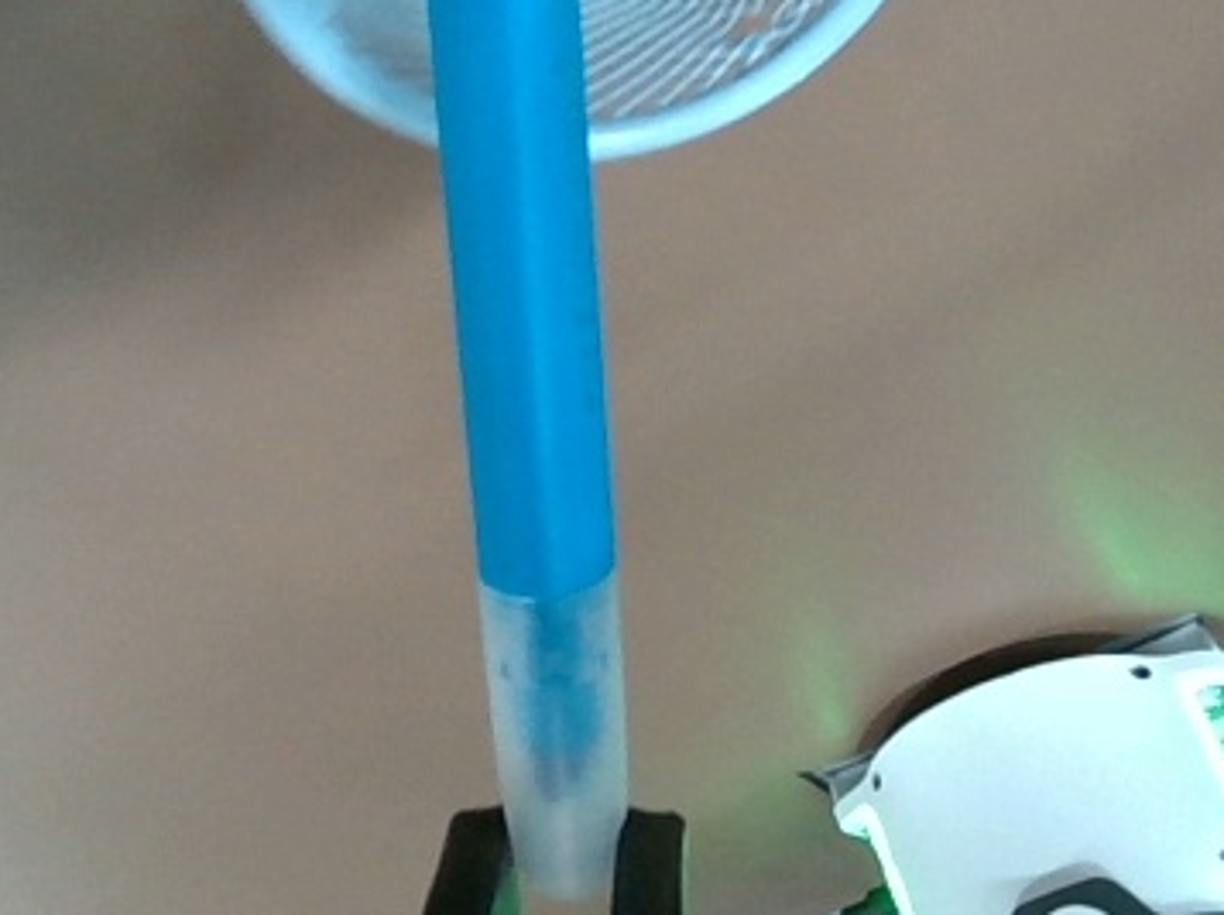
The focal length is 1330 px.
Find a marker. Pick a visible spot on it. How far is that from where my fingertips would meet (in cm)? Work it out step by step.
Where the fingertips would meet: pixel (565, 882), depth ≈ 16.4 cm
Marker: pixel (512, 227), depth ≈ 12.4 cm
Forward = object depth - fingertip depth = 12.4 - 16.4 = -4.0 cm
Right of the fingertips ≈ -0.2 cm
Down from the fingertips ≈ -7.6 cm
Distance = √(forward² + right² + down²) = √((-4.0)² + (-0.2)² + (-7.6)²) = 8.6 cm
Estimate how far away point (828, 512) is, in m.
0.447
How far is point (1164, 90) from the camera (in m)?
0.331
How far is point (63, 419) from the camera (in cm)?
34.4
